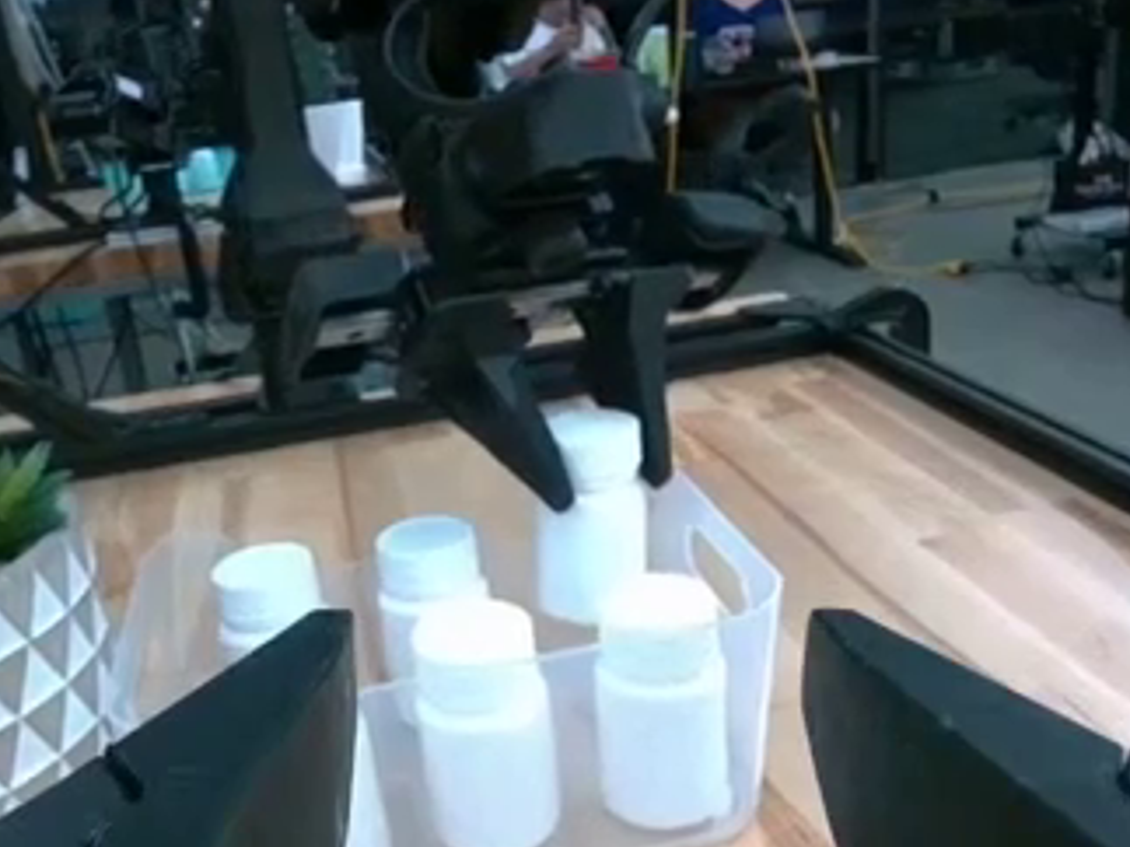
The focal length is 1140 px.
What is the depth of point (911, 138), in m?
4.767
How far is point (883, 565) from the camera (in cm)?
51.3
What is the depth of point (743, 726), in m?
0.333
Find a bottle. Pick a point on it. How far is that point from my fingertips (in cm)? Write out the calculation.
Where the fingertips would meet: at (610, 674), depth ≈ 10.9 cm
Bottle: at (484, 694), depth ≈ 31.0 cm
Ahead = object depth − fingertip depth = 31.0 − 10.9 = 20.1 cm
Right of the fingertips ≈ -1.5 cm
Down from the fingertips ≈ 4.0 cm
Distance = √(ahead² + right² + down²) = √(20.1² + (-1.5)² + 4.0²) = 20.5 cm
